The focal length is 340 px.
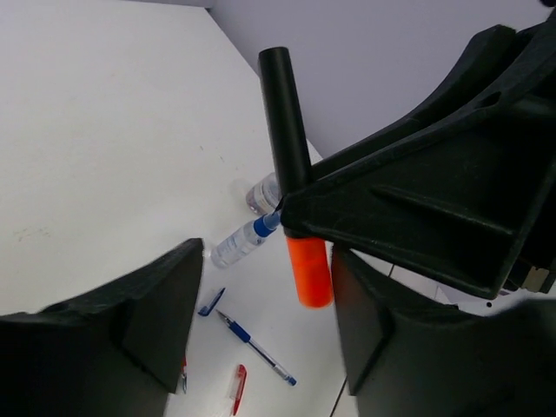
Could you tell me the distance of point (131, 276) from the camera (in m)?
0.100

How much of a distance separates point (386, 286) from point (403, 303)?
13mm

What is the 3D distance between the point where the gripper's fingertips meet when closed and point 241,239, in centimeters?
25.3

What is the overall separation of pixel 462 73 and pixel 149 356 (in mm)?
159

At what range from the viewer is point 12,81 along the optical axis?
382 millimetres

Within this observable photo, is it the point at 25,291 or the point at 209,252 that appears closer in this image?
the point at 25,291

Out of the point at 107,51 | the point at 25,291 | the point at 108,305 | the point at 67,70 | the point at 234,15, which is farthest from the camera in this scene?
the point at 234,15

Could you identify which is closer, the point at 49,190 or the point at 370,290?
the point at 370,290

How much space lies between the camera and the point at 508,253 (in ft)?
0.370

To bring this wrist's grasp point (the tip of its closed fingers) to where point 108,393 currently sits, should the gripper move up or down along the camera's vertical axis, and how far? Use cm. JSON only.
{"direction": "down", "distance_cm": 2.0}

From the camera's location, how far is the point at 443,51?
24.02 inches

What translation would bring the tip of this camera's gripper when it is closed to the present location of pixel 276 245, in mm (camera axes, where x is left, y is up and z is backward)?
(-4, -36, -382)

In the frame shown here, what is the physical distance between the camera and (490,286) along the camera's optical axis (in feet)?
0.383

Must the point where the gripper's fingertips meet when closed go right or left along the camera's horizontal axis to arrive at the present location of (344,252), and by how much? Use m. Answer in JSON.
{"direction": "right", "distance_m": 0.031}

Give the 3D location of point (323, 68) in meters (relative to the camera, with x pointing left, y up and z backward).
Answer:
(-0.096, 0.304, -0.720)

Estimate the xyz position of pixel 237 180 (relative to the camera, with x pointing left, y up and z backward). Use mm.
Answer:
(64, 50, -545)

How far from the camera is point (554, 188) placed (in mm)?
119

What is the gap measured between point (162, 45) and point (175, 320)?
0.606 m

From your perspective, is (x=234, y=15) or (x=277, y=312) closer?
(x=277, y=312)

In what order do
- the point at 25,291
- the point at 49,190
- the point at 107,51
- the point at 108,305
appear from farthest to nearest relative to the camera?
the point at 107,51 → the point at 49,190 → the point at 25,291 → the point at 108,305

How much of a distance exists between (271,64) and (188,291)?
87mm

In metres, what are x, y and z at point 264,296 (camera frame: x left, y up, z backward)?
(0.018, -0.116, -0.467)

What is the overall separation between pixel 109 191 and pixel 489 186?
15.22 inches

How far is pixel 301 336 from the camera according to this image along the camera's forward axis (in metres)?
0.474

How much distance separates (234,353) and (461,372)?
1.276 feet

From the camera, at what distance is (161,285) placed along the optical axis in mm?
94

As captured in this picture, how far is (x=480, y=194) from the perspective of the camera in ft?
0.386
